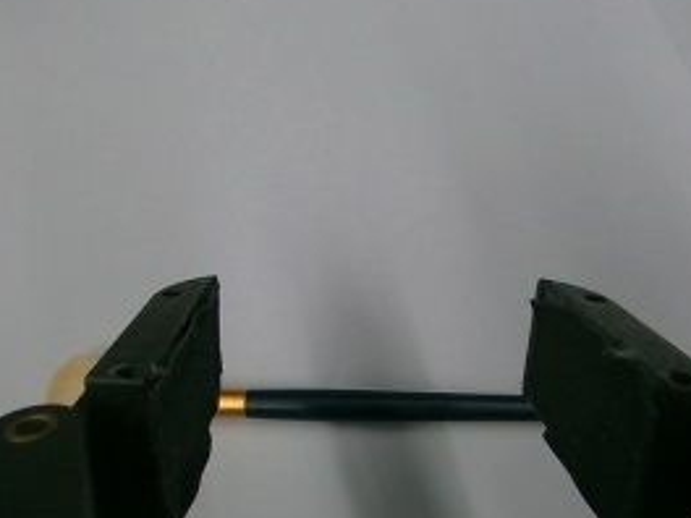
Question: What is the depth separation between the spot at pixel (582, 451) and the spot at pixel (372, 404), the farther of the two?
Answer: My estimate is 6 cm.

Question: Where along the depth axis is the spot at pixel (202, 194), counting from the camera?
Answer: It's 17 cm away.

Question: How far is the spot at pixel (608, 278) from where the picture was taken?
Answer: Approximately 15 cm.

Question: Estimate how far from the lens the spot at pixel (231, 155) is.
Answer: Roughly 17 cm from the viewpoint.

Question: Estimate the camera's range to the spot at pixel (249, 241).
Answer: Close to 16 cm.

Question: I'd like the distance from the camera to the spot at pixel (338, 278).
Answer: Looks like 16 cm.

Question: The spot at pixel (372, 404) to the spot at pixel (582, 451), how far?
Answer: I'd say 6 cm.

